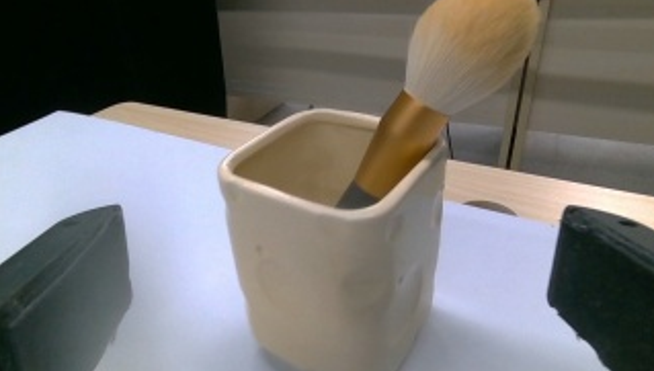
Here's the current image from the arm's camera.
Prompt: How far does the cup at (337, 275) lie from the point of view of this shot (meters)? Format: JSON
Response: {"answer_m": 0.167}

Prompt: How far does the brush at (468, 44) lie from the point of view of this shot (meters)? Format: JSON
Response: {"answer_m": 0.157}

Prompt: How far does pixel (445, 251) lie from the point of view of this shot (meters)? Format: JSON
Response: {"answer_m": 0.298}

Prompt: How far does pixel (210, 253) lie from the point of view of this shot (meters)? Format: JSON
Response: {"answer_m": 0.307}

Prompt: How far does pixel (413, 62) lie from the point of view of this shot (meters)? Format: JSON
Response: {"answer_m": 0.173}

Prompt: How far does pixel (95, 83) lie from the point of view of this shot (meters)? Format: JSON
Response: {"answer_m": 1.416}

